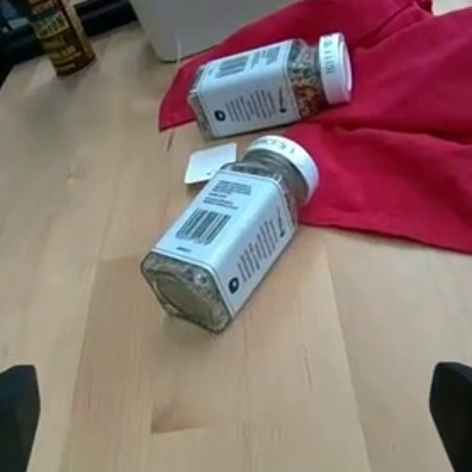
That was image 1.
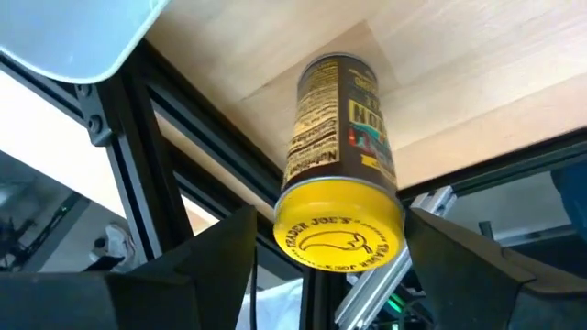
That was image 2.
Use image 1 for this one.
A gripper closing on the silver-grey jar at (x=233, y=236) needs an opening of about 5.4 cm.
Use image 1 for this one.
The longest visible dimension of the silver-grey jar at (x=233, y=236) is 11.3 cm.
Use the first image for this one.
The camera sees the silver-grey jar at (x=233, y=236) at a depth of 26.8 cm.
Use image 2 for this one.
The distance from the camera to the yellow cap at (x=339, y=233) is 10.9 cm.
